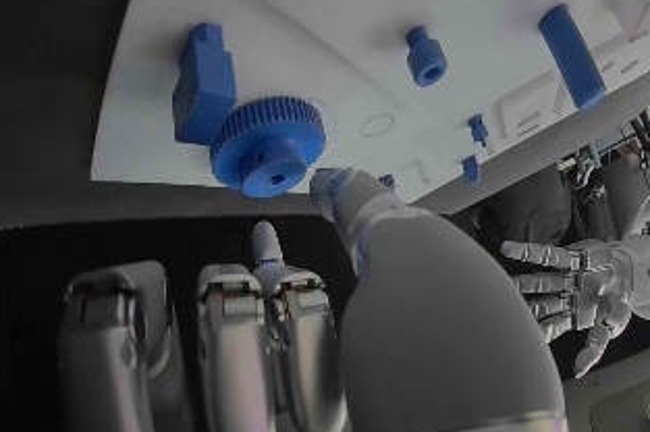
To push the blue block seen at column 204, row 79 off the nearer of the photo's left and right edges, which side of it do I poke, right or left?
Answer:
right
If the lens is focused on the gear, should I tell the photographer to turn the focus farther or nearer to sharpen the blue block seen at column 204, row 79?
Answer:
nearer
